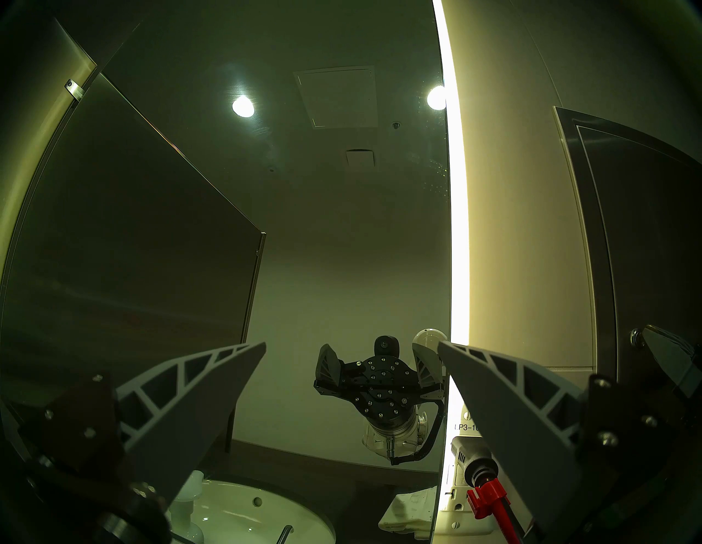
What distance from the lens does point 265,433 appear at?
4.328 ft

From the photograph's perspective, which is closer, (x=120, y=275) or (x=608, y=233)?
(x=608, y=233)

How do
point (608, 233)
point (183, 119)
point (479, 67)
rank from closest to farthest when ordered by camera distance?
1. point (608, 233)
2. point (479, 67)
3. point (183, 119)

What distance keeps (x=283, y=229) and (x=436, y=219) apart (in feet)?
3.030

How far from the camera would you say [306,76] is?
1.162 m

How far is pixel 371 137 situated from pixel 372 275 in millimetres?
757

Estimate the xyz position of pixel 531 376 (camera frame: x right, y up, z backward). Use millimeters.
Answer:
(51, -29, -68)

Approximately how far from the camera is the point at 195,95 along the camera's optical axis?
4.069ft

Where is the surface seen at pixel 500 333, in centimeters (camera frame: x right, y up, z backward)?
(14.4, -5.8, -24.4)

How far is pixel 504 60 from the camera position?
1.135 ft

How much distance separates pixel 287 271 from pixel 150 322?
3.717 ft

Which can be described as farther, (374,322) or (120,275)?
(374,322)

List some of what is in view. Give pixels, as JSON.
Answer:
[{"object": "small round steel disc", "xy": [633, 336]}]

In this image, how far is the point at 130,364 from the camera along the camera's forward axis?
39.3 cm

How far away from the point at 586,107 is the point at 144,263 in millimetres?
759

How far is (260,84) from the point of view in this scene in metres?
1.213

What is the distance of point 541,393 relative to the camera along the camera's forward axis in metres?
0.064

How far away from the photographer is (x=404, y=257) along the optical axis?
1.489m
